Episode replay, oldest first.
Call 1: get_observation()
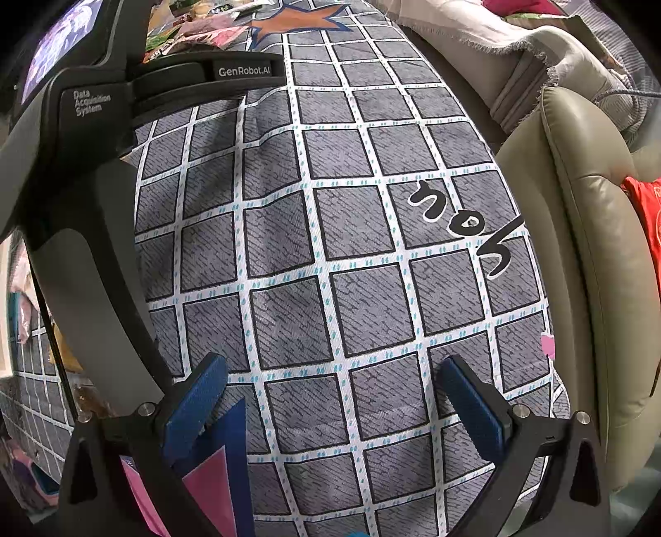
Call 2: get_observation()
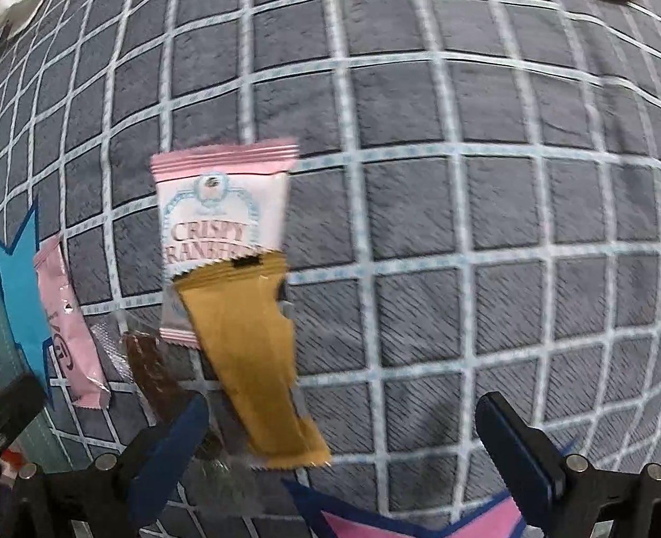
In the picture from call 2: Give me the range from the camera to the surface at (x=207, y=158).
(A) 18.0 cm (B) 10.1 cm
(B) 10.1 cm

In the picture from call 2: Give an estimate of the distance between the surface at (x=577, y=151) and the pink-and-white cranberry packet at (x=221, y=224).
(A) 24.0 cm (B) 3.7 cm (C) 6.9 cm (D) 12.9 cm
(D) 12.9 cm

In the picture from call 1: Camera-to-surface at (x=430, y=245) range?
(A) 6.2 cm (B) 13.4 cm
(B) 13.4 cm

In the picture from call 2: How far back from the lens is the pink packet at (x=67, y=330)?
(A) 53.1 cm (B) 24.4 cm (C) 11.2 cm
(C) 11.2 cm

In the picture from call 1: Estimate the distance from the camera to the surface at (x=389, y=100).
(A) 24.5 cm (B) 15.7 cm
(B) 15.7 cm

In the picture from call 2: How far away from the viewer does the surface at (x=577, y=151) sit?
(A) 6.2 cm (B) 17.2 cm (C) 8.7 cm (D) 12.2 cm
(C) 8.7 cm

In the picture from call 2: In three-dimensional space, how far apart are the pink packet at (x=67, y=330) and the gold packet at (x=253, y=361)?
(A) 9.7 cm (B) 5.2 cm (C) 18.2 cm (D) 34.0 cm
(A) 9.7 cm

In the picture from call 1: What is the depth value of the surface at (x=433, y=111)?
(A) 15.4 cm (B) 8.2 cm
(A) 15.4 cm

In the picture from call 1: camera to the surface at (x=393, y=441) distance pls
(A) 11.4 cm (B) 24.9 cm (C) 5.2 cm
(A) 11.4 cm

